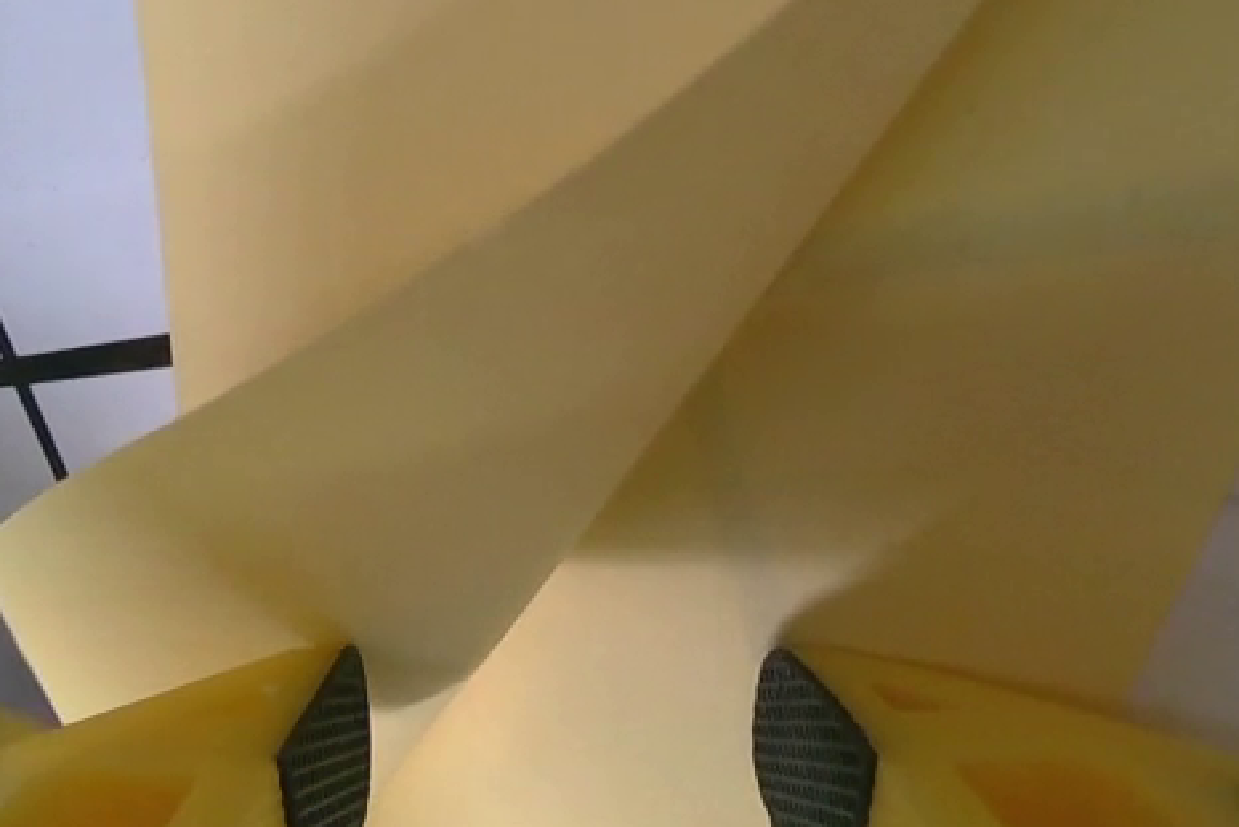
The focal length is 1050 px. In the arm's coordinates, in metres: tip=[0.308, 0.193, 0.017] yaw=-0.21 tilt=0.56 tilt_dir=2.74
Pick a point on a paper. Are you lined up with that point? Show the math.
Paper: pixel (634, 59)
Spot straight below the gripper: (620, 644)
Error right in the image ~ 0.003 m
Error up in the image ~ 0.056 m
Image right, in the arm's axes = (cos(yaw), sin(yaw)) = (cos(-0.21), sin(-0.21)) = (0.978, -0.208)
Image up, in the arm's axes = (-sin(yaw), cos(yaw)) = (0.208, 0.978)
Move = error right * image right + error up * image up = 0.003 * (0.978, -0.208) + 0.056 * (0.208, 0.978) = (0.015, 0.054) m
Target = tip + move = (0.308, 0.193) + (0.015, 0.054) = (0.323, 0.247) m
Distance to move = sqrt(0.015**2 + 0.054**2) = 0.056 m
Lined up (within 0.02 m)? 0.056 >= 0.02, so no
